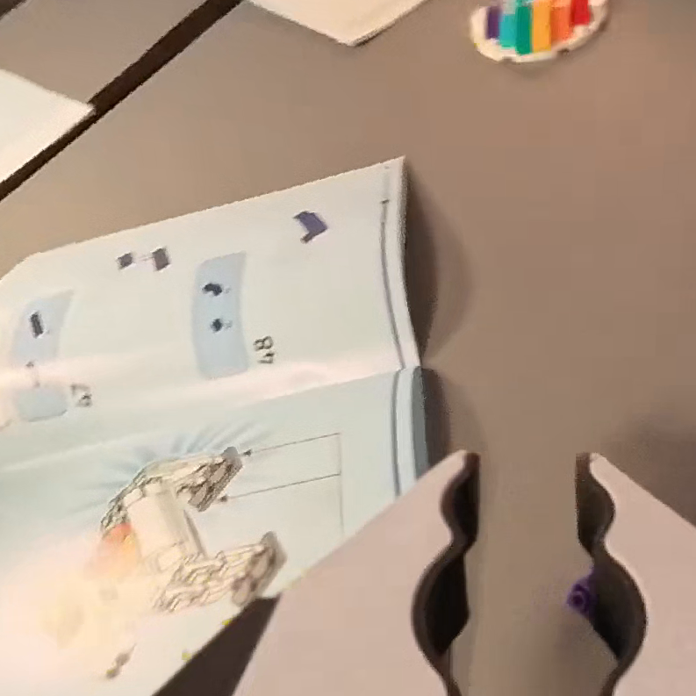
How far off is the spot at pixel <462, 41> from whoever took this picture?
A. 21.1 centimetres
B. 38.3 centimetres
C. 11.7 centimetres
B

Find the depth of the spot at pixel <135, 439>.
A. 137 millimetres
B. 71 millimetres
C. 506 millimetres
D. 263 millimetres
D

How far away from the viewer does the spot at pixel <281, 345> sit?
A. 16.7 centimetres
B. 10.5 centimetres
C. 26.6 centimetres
C

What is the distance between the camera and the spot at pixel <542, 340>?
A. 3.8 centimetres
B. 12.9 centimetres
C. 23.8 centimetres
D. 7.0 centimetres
C

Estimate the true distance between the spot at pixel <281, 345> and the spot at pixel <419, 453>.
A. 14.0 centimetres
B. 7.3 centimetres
B

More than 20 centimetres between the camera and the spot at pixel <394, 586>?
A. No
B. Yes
A

